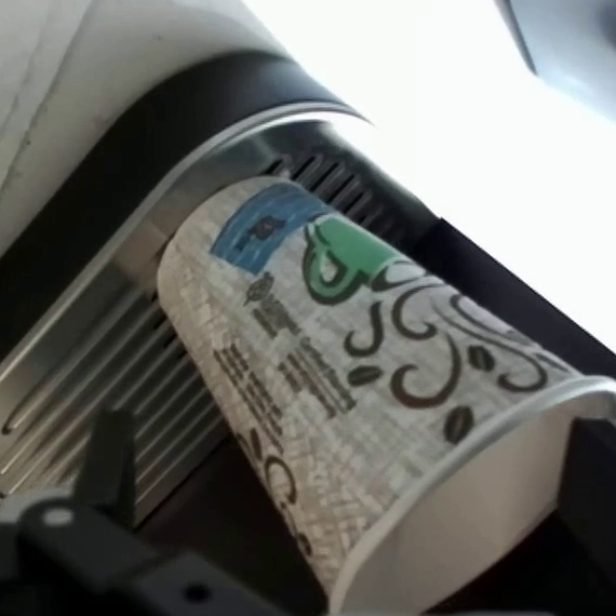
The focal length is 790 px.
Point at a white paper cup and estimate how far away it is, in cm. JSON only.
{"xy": [399, 406], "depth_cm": 17.4}
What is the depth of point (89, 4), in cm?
21.6
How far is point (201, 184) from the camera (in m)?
0.230
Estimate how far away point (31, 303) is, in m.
0.240
